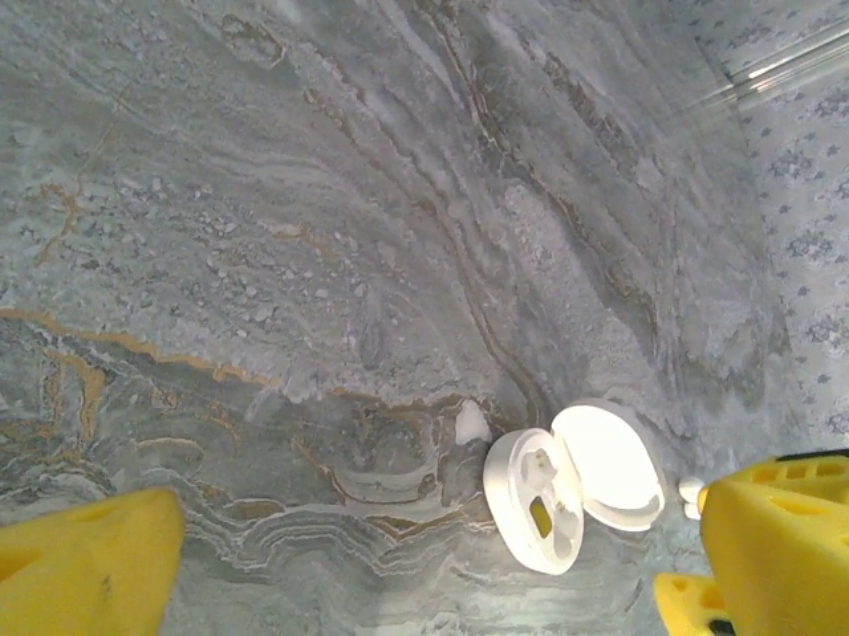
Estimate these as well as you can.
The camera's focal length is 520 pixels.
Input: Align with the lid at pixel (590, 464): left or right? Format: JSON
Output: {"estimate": "right"}
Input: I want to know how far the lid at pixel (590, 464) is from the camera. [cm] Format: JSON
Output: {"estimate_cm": 22.6}
